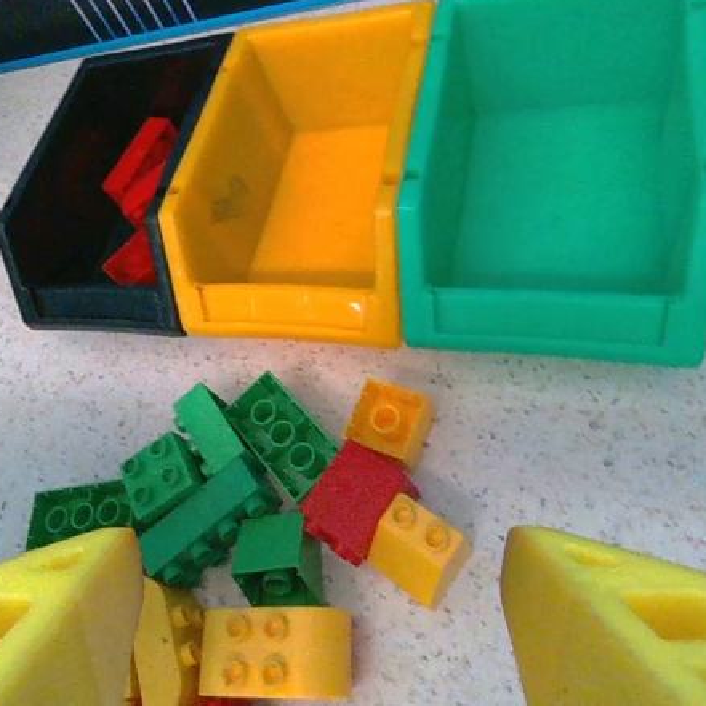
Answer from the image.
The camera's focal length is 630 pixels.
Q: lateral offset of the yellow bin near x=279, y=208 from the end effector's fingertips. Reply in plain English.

0.9 in left, more or less.

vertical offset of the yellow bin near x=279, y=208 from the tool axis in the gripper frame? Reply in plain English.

It's 1.4 in down in the gripper's frame.

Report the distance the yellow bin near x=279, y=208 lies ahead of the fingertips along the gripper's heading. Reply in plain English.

Estimated 12.6 in.

